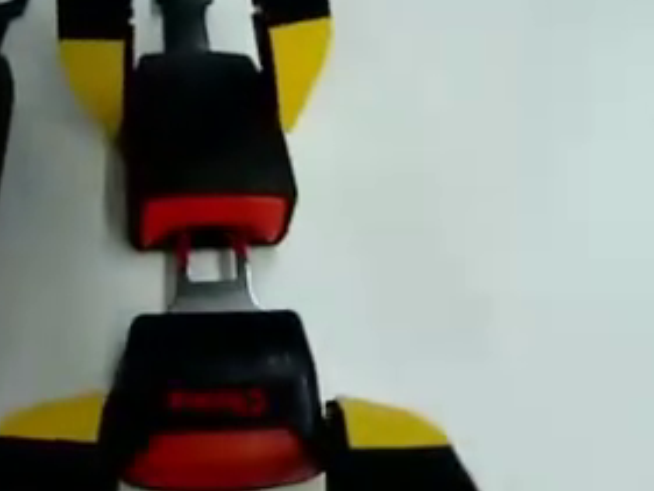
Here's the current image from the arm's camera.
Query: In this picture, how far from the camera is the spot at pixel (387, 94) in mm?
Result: 220
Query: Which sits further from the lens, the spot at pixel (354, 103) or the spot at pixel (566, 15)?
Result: spot at pixel (566, 15)
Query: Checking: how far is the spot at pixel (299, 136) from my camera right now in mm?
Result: 192
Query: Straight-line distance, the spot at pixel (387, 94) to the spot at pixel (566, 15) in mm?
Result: 232
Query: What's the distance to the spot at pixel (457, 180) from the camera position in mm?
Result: 206
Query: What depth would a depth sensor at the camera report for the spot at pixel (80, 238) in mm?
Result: 146
